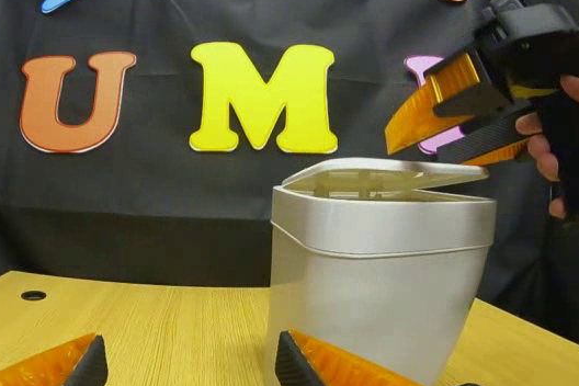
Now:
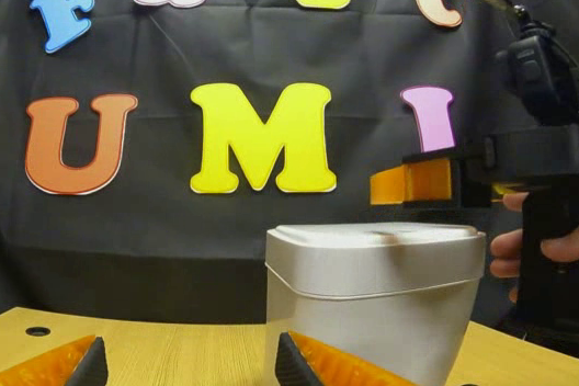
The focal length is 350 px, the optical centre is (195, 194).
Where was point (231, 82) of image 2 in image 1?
[233, 41]
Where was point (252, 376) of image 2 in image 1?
[254, 343]
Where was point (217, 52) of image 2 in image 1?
[219, 12]
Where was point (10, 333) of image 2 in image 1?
[5, 299]
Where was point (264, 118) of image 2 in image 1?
[266, 78]
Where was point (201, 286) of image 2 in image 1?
[199, 247]
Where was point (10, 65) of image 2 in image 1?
[5, 25]
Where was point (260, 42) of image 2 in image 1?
[263, 3]
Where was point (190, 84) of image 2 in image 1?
[190, 43]
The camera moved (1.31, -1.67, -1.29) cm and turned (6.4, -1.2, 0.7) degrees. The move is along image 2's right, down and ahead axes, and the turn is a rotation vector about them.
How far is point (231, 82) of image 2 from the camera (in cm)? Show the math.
Match in image 1: (233, 41)
Lens distortion: too large to triangulate
Depth ≈ 80.3 cm
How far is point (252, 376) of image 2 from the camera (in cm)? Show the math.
Match in image 1: (254, 343)
Lens distortion: too large to triangulate
Depth ≈ 47.3 cm
